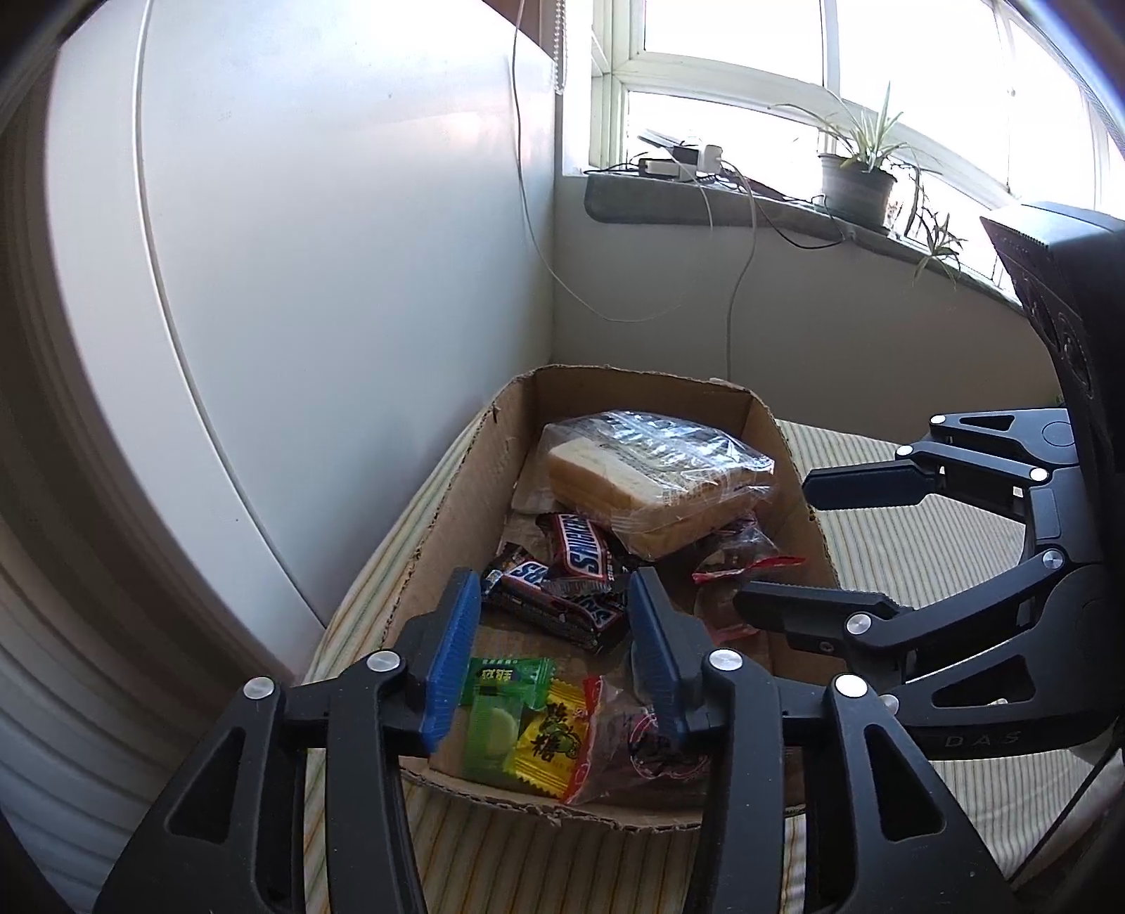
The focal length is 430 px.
Of the potted plant near (x=857, y=185) and the cardboard box, the one sitting further away is the potted plant.
The breadth of the bagged bread loaf is about 114 mm.
The bagged bread loaf sits 189 mm from the camera.
